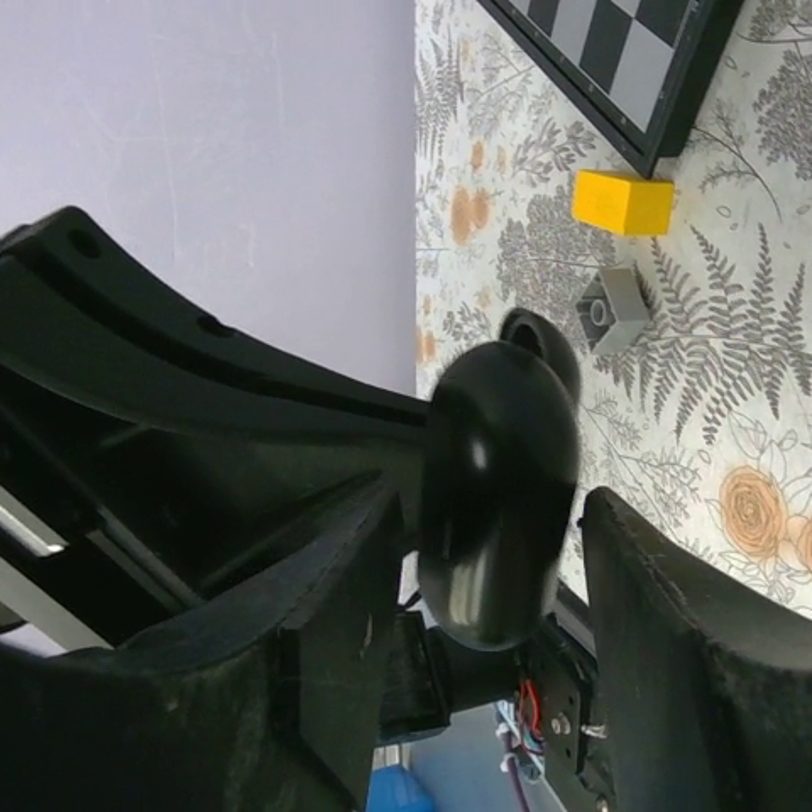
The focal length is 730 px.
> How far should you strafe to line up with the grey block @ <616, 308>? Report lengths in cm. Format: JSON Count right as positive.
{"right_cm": 5.9}
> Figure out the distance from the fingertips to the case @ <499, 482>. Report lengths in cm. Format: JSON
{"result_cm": 2.8}
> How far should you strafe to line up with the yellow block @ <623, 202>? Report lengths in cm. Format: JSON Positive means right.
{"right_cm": 5.9}
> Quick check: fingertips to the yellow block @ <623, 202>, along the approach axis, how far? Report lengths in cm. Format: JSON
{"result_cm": 20.9}
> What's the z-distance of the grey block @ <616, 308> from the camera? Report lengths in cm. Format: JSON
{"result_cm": 35.5}
